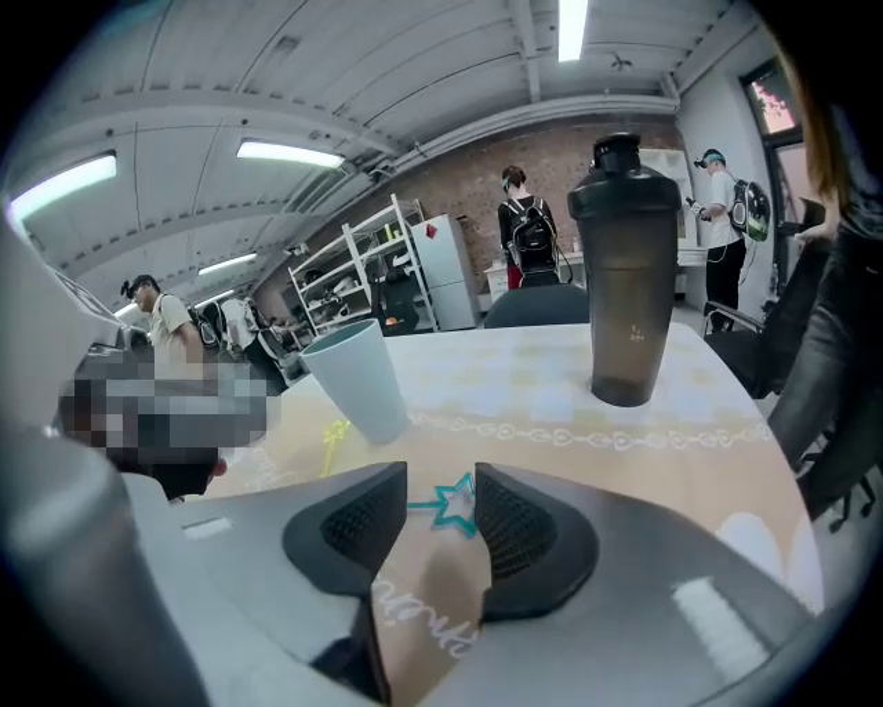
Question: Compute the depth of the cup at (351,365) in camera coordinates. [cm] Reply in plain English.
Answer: In camera coordinates, the cup at (351,365) has a depth of 16.6 cm.

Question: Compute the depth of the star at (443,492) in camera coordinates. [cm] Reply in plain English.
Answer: In camera coordinates, the star at (443,492) has a depth of 15.5 cm.

